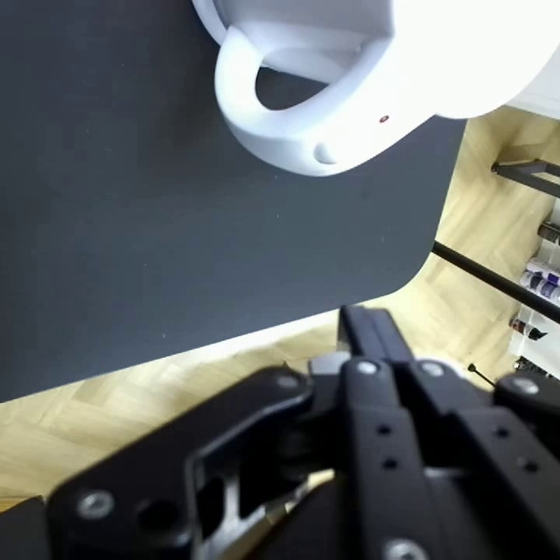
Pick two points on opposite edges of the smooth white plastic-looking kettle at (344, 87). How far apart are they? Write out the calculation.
Physical size ≈ 15.6 cm
Endpoints: (215, 87), (523, 87)
Size in pixels = 523 − 215 = 308 px
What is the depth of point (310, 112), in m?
0.251
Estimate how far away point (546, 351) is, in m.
2.589
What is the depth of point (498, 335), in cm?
256.7
